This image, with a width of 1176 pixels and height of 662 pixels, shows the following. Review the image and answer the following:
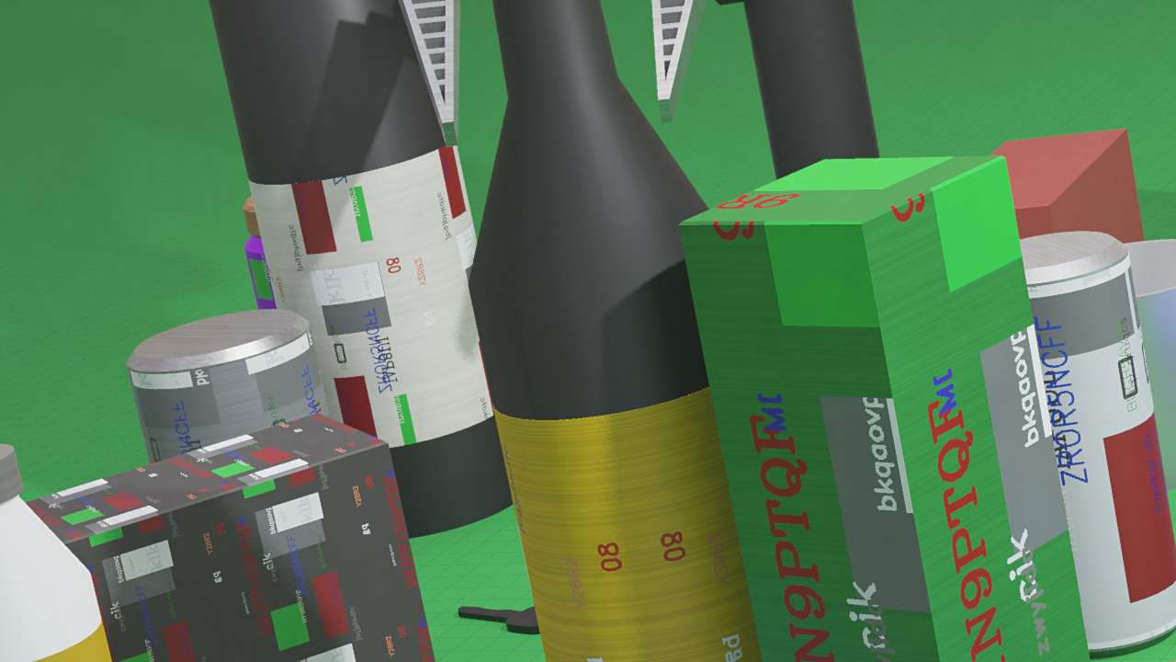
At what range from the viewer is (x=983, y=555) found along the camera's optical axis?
905 millimetres

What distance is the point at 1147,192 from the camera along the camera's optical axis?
5.742 ft

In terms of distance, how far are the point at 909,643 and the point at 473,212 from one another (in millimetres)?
1173

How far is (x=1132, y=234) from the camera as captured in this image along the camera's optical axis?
4.953 feet

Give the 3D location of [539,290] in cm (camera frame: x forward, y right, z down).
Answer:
(93.6, -1.3, -1.1)

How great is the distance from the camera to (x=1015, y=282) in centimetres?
91.4

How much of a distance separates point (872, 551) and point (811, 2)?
29.72 inches

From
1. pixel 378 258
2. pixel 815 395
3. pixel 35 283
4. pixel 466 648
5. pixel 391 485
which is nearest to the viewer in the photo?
pixel 815 395

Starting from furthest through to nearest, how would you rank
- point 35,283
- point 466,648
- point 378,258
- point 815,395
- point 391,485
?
1. point 35,283
2. point 378,258
3. point 466,648
4. point 391,485
5. point 815,395

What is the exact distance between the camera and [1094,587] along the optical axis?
1.096m

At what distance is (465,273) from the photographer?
54.86 inches

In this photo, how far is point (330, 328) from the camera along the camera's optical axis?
1381 mm

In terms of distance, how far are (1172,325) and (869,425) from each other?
0.384 meters

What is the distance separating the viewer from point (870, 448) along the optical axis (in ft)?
2.905

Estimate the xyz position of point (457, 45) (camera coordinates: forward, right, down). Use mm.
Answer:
(1283, -50, -109)

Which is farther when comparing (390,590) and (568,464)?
(390,590)

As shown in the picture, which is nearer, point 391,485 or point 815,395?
point 815,395

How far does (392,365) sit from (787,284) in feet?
1.676

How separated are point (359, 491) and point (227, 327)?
0.662 feet

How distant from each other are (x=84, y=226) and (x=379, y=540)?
1.145 metres

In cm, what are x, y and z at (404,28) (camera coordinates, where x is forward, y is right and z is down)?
(136.5, -7.4, -12.3)

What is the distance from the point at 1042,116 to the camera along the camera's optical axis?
199.7cm
